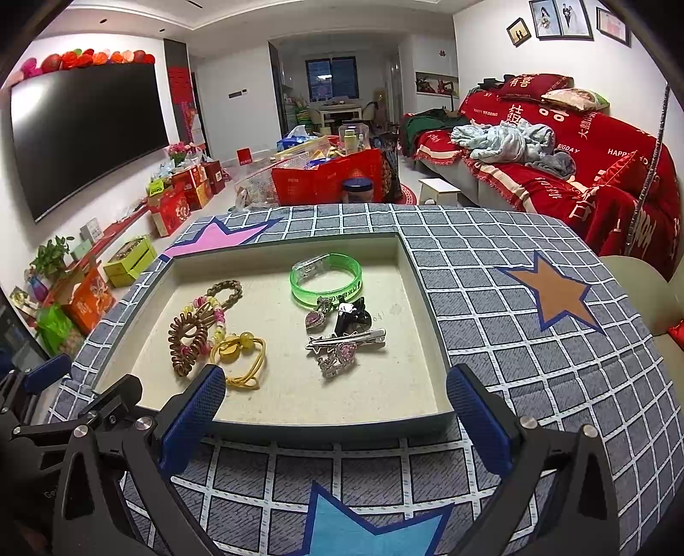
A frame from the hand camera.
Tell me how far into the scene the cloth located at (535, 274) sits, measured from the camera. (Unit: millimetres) 260 mm
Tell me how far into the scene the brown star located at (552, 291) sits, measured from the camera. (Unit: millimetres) 234 mm
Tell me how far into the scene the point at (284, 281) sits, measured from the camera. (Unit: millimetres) 286 mm
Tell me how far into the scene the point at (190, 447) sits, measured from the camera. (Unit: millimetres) 67 mm
